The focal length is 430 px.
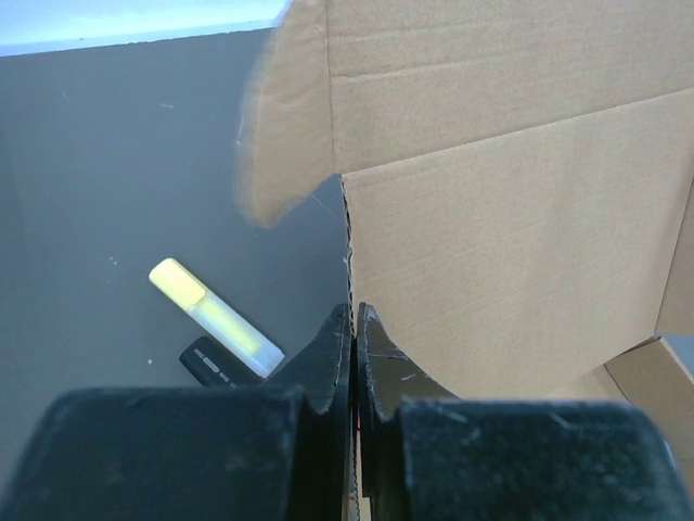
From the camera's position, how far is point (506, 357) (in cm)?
23.8

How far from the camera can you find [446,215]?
0.595 feet

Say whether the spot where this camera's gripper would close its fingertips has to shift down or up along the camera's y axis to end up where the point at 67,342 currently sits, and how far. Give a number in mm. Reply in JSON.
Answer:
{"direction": "down", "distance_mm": 37}

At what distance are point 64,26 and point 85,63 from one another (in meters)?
0.047

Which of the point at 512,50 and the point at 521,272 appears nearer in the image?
the point at 512,50

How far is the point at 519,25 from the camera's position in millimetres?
159

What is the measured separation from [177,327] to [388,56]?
0.250 metres

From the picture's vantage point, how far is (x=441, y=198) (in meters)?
0.176

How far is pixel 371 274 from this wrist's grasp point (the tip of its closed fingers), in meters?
0.028

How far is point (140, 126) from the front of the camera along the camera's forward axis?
383 millimetres

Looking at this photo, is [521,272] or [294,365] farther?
[521,272]

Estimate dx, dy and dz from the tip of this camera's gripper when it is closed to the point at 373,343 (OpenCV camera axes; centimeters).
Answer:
(0.4, 0.1, -4.5)

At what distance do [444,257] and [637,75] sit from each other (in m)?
0.130

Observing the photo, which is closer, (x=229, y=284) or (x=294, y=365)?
(x=294, y=365)

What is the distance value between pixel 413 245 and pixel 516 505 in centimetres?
15.2

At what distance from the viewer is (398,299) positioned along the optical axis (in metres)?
0.186

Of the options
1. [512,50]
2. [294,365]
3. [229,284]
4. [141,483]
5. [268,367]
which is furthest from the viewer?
[229,284]

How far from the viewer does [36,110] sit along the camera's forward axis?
0.369 m

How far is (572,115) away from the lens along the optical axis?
192mm

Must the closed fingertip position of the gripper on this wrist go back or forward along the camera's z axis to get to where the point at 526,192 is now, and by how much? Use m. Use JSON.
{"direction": "forward", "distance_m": 0.049}

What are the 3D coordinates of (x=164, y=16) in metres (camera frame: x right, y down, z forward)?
(-0.199, -0.259, 0.444)

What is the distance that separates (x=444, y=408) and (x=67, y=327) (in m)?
0.335

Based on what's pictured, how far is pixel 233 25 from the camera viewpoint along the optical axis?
1.543 feet

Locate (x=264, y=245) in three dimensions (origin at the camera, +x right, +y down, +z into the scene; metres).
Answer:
(-0.074, -0.013, 0.355)

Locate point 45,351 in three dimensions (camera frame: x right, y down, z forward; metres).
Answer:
(-0.209, 0.061, 0.285)

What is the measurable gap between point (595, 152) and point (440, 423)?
0.726 ft

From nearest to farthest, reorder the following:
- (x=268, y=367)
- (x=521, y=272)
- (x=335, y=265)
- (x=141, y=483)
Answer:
1. (x=141, y=483)
2. (x=521, y=272)
3. (x=268, y=367)
4. (x=335, y=265)
